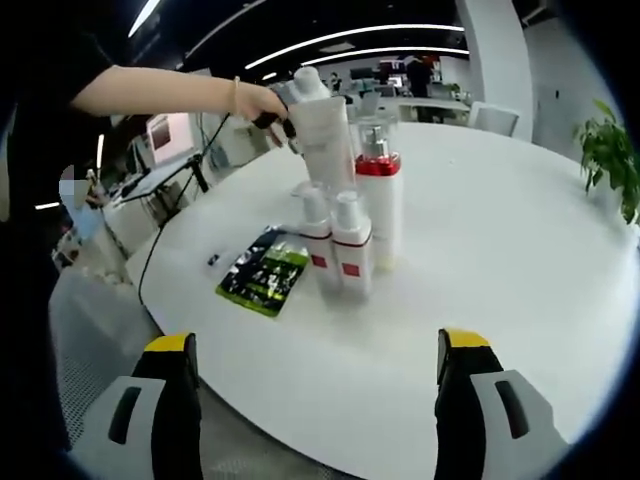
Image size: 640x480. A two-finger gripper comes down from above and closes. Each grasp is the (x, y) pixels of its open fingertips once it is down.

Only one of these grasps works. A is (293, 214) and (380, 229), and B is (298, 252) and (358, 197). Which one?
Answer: A

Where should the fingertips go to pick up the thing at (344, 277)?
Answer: [[293, 217], [377, 227]]

